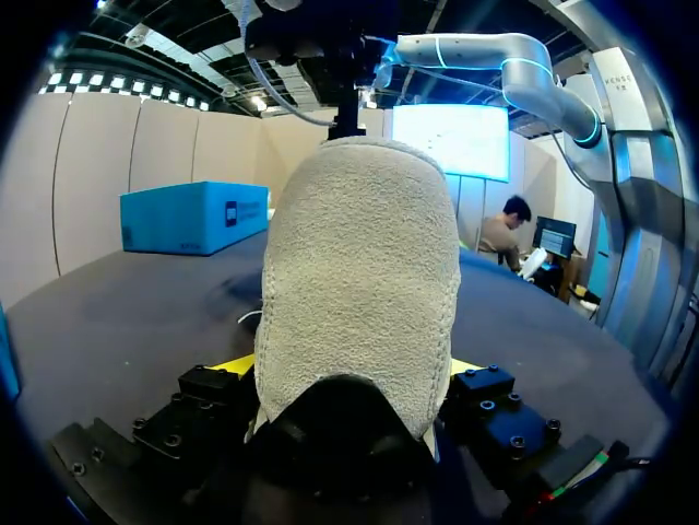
Tell me which of pixel <530, 179> and pixel <193, 359> is more distant from the lens.
pixel <530, 179>
Distance of pixel <482, 338> from camera < 0.4m? Return a boolean.
true
Give me the range from the camera to pixel <357, 243>. (Unit: m) Just the number.
0.078
Pixel <445, 322> and pixel <194, 130>: which one is nearer to the camera?
pixel <445, 322>
What's the depth of pixel <417, 368> in this frame? (Unit: m) Just the number.
0.071
How far is it from pixel <417, 368> over to pixel <445, 322>? (Unit: m) Just the number.
0.019
Could you work out the distance between pixel <194, 130> and pixel <193, 359>? (Unit: m) Just the number.
2.653
